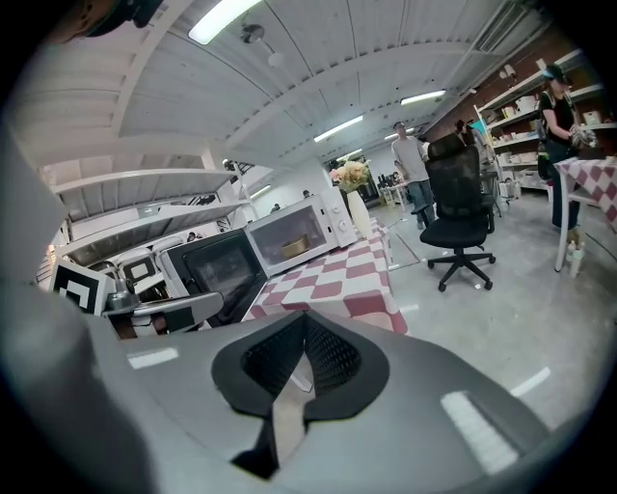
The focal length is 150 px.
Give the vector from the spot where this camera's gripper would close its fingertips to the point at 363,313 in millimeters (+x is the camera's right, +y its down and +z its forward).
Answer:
(131, 104, 184)

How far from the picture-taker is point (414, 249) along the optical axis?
1.703m

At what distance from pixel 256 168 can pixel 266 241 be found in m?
4.715

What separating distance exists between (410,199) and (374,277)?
17.437 ft

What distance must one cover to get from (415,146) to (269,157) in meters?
3.494

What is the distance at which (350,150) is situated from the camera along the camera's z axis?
466.6cm

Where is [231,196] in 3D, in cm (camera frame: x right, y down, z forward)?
(-120.9, -72.3, 211.7)

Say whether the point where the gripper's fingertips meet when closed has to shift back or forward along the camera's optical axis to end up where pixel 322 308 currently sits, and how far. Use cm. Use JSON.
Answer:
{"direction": "forward", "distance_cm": 22.6}

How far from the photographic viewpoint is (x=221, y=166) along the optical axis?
80.11 inches

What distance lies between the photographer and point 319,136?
9.402 ft

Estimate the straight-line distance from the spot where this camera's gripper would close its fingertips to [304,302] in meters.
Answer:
0.269

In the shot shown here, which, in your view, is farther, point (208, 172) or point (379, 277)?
point (208, 172)

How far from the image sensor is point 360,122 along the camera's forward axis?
3274 millimetres

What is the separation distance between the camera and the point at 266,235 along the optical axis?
2.162 feet

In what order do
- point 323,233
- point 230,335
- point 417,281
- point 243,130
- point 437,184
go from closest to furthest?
point 230,335 < point 323,233 < point 437,184 < point 417,281 < point 243,130

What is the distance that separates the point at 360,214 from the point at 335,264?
0.253m

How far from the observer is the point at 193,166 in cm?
288.2

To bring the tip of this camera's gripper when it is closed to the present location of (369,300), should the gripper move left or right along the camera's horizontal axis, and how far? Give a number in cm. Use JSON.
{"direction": "right", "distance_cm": 13.5}

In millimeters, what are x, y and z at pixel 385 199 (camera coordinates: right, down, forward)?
(2873, -1578, 4935)

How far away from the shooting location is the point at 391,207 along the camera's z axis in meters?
4.517

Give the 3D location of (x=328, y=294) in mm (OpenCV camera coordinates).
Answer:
(50, 129, 341)

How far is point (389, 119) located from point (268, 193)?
15.528 ft

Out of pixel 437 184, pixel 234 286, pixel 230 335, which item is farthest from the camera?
pixel 437 184

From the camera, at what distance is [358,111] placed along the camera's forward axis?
110.15 inches

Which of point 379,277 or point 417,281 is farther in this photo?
point 417,281

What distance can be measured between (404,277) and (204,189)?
270.1cm
